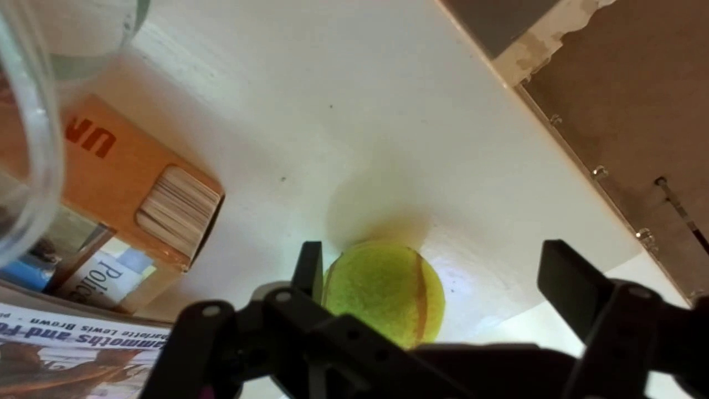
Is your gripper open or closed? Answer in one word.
Open
I want to know how far the spot @ (133, 172) is from the camera. In cm, please. Use a full sentence.
From the lens, the spot @ (133, 172) is about 16.7 cm away.
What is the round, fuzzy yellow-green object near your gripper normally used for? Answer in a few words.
Playing tennis
Tell me the distance between the camera and the spot at (188, 200). In cm, please. Use a full sentence.
The spot at (188, 200) has a depth from the camera of 18.0 cm.
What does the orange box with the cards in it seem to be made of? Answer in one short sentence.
It seems to be made of cardboard.
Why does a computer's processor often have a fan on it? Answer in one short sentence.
The fan helps carry away heat so the processor doesn't get too hot.
